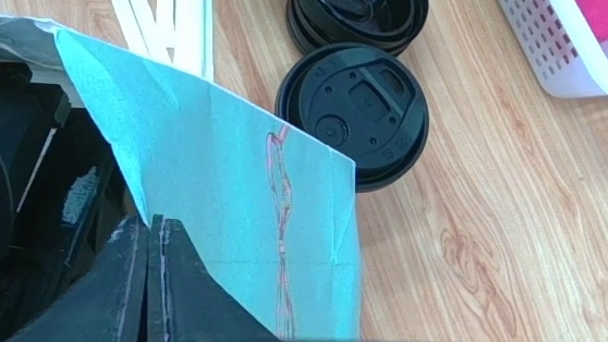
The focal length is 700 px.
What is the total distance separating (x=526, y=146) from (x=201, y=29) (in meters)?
0.250

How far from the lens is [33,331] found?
0.271 feet

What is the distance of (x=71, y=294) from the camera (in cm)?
9.7

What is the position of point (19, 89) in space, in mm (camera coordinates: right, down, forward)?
(-73, -21, 171)

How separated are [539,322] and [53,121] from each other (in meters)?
0.429

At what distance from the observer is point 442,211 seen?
52.5 centimetres

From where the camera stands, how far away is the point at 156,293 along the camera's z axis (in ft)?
0.329

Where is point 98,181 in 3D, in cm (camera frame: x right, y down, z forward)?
(-5.5, 0.3, 18.2)

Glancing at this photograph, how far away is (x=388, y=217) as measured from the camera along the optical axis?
1.689ft

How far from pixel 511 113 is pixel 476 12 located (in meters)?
0.082

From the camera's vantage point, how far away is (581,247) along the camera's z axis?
0.545 meters

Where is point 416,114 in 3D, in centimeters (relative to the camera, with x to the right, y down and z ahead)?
(6.0, -3.2, 41.8)

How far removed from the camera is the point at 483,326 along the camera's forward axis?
51.4cm

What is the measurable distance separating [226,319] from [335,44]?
1.154 feet

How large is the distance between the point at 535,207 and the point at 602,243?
5.2 cm

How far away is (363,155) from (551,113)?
0.707ft

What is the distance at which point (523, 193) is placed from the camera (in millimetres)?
544

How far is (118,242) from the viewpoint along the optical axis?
124mm
